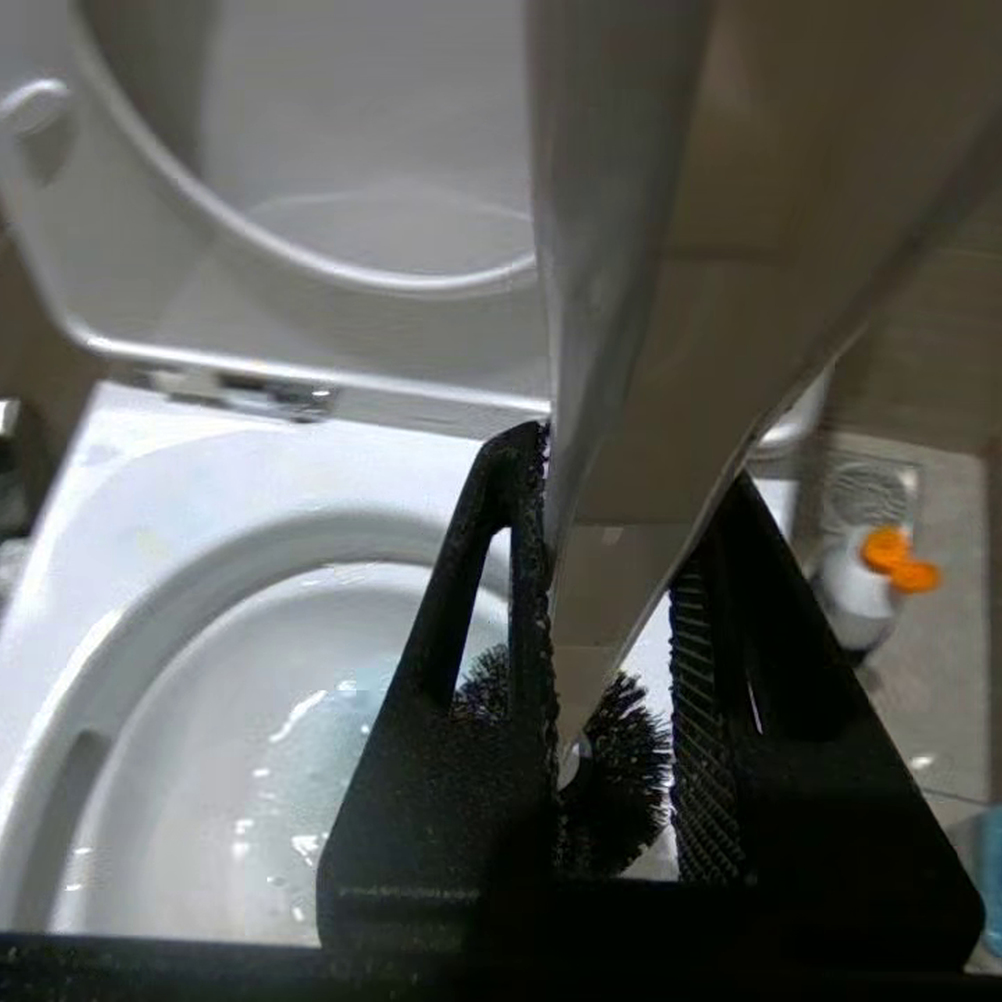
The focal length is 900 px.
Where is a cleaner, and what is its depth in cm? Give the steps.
Position in the image: (867, 572)
Edges: (830, 545), (898, 613)
Span in pixels = √((898 - 830)² + (613 - 545)²) = 96 px
True span ≈ 6.6 cm
Depth = focal length · true span / span in pixels = 900 · 6.6 / 96 = 61.9 cm
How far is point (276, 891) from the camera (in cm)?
53.9
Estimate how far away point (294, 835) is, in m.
0.557
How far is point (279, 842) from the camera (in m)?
0.552
